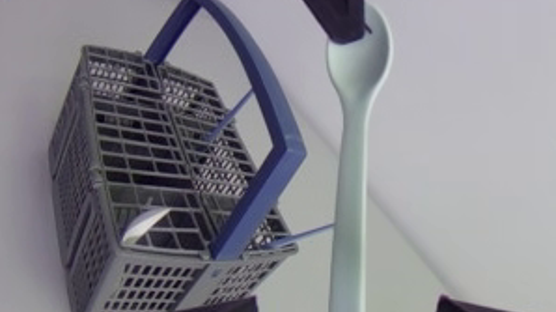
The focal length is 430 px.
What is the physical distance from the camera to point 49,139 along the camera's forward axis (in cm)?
40.5

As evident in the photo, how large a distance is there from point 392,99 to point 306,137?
17.4cm

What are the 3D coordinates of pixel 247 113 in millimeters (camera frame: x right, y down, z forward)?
(-53, -73, 724)

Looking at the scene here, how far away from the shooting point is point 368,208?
2.397 feet

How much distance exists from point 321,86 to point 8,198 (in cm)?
64.6

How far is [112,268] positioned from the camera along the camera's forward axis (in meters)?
0.231

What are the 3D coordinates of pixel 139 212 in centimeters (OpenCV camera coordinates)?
(-8.5, 3.2, 24.7)

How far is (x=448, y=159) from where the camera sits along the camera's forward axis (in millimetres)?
697

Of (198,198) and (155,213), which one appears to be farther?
(198,198)

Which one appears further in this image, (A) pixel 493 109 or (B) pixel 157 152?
(A) pixel 493 109

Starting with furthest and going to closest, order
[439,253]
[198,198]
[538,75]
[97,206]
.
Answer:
[439,253] > [538,75] > [198,198] > [97,206]

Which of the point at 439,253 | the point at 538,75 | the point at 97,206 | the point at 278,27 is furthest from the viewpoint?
the point at 278,27

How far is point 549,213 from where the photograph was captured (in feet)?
1.935

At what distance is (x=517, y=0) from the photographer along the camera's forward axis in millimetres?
612

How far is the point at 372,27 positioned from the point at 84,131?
230 millimetres

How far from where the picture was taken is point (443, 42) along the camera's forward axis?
27.48 inches

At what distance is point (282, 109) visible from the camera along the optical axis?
0.245 m

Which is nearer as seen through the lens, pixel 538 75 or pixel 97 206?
pixel 97 206

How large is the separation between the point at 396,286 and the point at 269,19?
25.14 inches

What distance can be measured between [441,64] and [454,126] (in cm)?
11.4

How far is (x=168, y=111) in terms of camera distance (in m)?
0.346

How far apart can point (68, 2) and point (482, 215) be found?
0.798m

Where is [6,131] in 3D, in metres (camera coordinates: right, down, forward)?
(-0.281, -0.031, 0.371)
